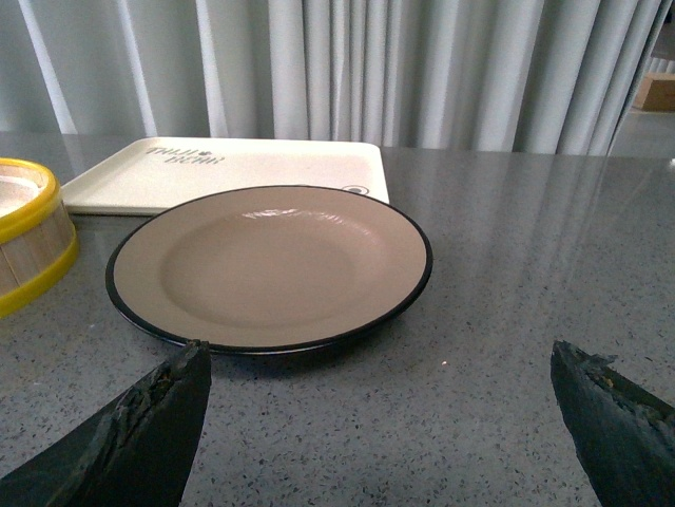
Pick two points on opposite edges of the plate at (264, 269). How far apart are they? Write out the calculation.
Physical size ≈ 21.4 cm
Edge pixels: (107, 269), (430, 269)
Size in pixels = 430 - 107 = 323 px
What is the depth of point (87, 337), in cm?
29.2
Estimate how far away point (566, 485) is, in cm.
20.1
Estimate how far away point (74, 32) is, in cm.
69.1
